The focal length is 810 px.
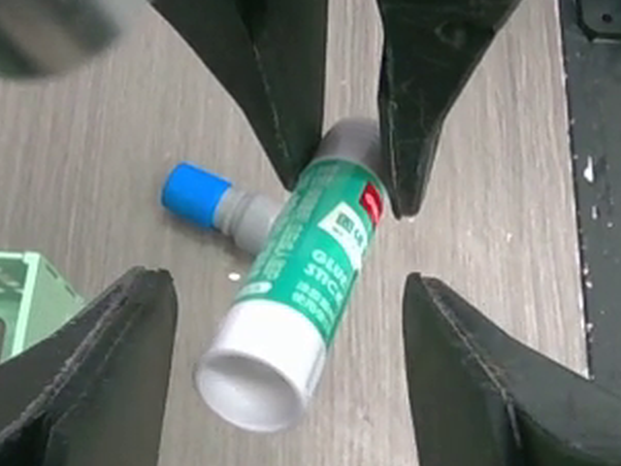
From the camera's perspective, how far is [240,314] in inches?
5.29

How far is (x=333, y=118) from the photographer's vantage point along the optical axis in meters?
0.47

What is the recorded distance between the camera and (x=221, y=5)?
0.415ft

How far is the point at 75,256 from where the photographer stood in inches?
17.35

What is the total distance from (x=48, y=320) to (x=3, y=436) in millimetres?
314

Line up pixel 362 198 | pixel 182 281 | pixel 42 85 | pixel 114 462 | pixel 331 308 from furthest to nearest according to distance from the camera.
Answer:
pixel 42 85, pixel 182 281, pixel 362 198, pixel 331 308, pixel 114 462

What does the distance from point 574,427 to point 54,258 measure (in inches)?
15.64

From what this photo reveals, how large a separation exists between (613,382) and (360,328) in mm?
136

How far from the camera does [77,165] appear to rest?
0.46m

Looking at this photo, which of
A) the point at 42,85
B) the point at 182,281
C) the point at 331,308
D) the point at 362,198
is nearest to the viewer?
the point at 331,308

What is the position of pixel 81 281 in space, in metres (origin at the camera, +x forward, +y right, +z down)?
(0.437, -0.123, 0.026)

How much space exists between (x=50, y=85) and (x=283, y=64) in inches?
14.06

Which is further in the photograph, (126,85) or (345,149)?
(126,85)

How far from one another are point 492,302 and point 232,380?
33.0cm

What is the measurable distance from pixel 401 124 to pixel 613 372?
33.3cm

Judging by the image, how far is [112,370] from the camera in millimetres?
101

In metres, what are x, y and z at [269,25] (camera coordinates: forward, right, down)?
(0.140, -0.007, -0.036)

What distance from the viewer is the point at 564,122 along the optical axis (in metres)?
0.48

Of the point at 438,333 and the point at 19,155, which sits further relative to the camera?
the point at 19,155

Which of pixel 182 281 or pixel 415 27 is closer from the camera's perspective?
pixel 415 27

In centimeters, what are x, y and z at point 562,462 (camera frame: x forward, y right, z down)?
(6.4, 2.0, 1.8)

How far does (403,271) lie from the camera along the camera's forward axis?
1.461ft

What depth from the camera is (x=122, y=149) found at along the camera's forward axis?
1.514 feet
